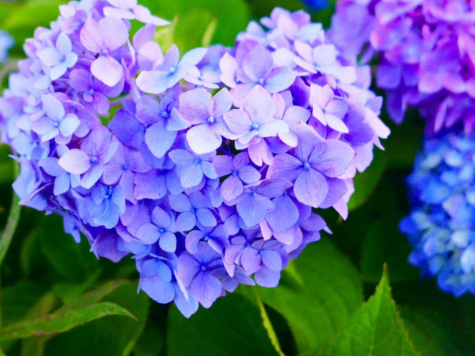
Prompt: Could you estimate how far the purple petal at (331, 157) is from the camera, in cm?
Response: 27.3cm

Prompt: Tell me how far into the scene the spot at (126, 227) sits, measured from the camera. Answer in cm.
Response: 28.4cm

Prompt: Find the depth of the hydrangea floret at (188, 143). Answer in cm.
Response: 26.8cm

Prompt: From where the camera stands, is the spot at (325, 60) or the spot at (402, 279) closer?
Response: the spot at (325, 60)

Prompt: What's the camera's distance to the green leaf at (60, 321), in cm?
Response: 31.2cm

